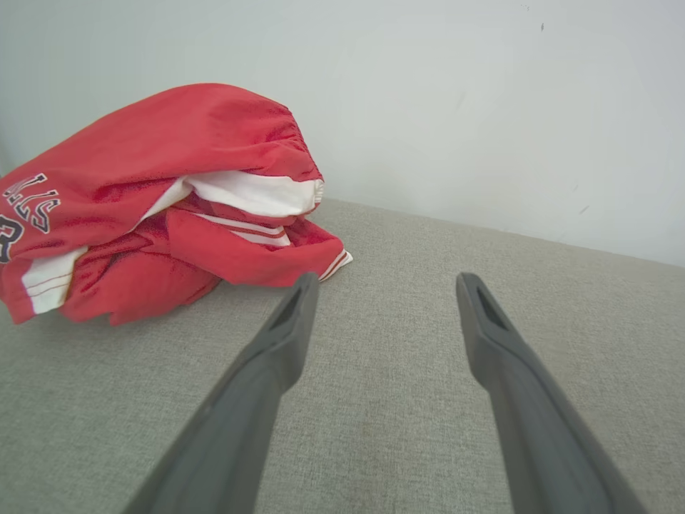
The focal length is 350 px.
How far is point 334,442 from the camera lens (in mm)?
195

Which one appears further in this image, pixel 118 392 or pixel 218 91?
pixel 218 91

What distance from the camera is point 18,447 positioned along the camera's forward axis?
0.624ft

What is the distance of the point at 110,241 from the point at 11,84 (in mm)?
636

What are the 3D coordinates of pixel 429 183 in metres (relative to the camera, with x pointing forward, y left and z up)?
(0.569, -0.145, 0.123)

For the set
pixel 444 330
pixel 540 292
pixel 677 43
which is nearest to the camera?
pixel 444 330

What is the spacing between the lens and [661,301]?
1.046 ft

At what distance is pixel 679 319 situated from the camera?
0.971 feet

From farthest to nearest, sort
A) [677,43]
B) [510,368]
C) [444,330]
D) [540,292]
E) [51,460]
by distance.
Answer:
[677,43] > [540,292] > [444,330] > [51,460] > [510,368]

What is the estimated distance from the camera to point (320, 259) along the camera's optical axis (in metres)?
0.266

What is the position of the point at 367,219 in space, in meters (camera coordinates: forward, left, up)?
(0.393, -0.028, 0.043)

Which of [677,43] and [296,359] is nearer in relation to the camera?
[296,359]

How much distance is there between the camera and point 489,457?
0.190m

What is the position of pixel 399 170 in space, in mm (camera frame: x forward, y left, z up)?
(567, -94, 143)

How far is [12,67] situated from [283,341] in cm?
80.4

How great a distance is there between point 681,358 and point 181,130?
1.376 feet

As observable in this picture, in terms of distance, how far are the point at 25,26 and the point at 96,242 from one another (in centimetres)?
59.3

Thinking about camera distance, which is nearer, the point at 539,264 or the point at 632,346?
the point at 632,346

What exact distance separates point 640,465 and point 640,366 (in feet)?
0.282

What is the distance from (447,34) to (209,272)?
17.32 inches

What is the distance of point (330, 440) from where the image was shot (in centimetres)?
19.6

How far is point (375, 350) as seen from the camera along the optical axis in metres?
0.241

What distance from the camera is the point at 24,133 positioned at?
2.151ft
